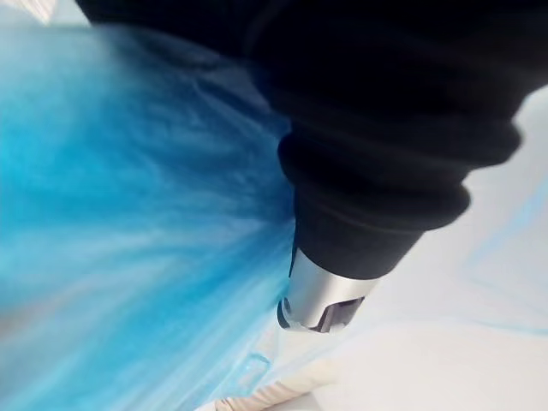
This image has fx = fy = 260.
Less than 20 cm between the lens and the spot at pixel (175, 92)? -> Yes
How far off is the spot at pixel (292, 110) from whoever took this picture in cm? -> 6.6 cm
I'm checking: the spot at pixel (217, 54) further than 23 cm from the camera? -> No
The spot at pixel (500, 82) and the spot at pixel (47, 287): which one is nearer to the camera? -> The spot at pixel (500, 82)
what depth is the spot at pixel (156, 156) at
In cm, please. -> 13.2 cm
How far is the spot at pixel (175, 92) to the spot at pixel (217, 54) in cm? -> 3.2 cm
